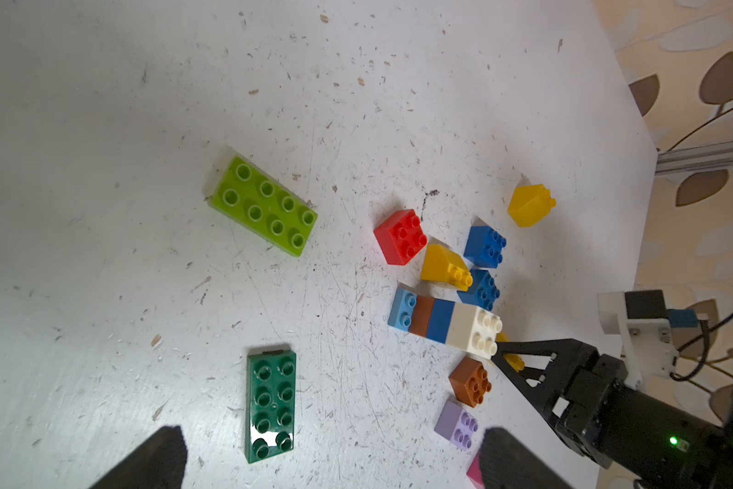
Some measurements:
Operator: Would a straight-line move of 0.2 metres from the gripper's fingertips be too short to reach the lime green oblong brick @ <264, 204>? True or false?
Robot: false
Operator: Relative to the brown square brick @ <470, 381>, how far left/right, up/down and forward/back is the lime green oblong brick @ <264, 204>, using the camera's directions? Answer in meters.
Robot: 0.177 metres left, 0.140 metres up, 0.108 metres back
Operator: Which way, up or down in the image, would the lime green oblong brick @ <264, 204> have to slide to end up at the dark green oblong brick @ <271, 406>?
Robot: down
